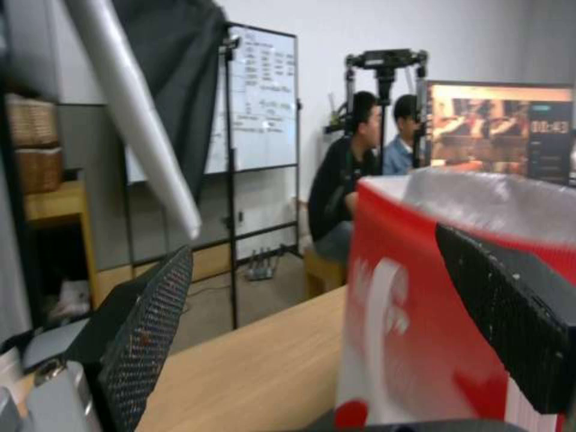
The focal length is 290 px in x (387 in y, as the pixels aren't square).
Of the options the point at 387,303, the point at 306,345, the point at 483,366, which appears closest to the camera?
the point at 483,366

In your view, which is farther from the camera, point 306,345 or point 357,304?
point 306,345

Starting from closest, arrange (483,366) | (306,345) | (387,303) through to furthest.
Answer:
(483,366), (387,303), (306,345)

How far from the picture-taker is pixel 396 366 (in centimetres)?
32.1

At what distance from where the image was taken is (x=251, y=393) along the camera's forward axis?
1.587 feet

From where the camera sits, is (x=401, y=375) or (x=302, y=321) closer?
(x=401, y=375)

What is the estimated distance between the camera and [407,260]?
0.310 meters

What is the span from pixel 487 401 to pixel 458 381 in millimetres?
25

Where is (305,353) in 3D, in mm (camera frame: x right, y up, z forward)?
(34, -197, 563)

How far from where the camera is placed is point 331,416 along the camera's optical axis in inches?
18.31

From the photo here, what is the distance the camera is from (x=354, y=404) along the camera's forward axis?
1.248 ft

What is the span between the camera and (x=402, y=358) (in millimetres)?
315

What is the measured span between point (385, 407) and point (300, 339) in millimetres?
275

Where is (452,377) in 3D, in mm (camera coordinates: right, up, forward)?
(151, -111, 269)

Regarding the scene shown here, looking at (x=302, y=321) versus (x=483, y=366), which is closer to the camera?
(x=483, y=366)

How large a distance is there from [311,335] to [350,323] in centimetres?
22.5

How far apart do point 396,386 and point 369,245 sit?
121 mm

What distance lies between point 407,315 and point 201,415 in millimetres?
324

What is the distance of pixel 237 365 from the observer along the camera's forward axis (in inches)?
20.90

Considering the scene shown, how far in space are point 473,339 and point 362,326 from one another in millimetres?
133

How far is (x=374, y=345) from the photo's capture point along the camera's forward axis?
1.132 ft

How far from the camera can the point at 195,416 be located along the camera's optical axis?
1.448 ft

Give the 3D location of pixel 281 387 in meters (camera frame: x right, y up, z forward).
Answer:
(-0.011, -0.218, 0.497)
